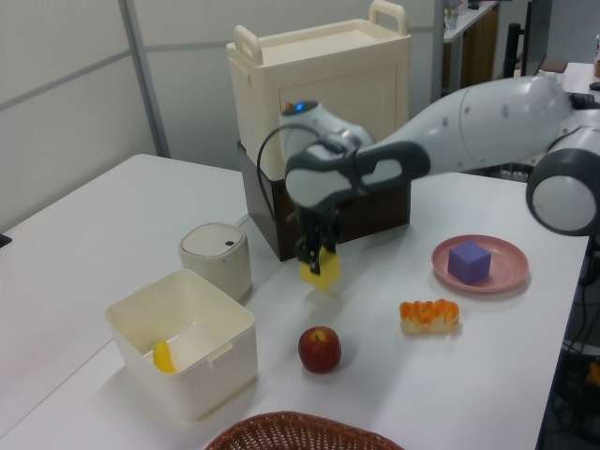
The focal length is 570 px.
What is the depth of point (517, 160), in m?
0.740
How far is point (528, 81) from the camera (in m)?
0.695
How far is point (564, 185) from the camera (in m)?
0.623
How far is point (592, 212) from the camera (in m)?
0.619
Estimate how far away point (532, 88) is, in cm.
68.3
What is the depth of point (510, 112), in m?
0.690
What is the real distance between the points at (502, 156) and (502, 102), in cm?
6.9
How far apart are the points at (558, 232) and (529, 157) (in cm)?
11.4
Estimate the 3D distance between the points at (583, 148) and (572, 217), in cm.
8.0
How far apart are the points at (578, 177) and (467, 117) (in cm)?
16.6
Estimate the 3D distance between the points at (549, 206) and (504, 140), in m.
0.110
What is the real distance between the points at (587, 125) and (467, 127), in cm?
13.8
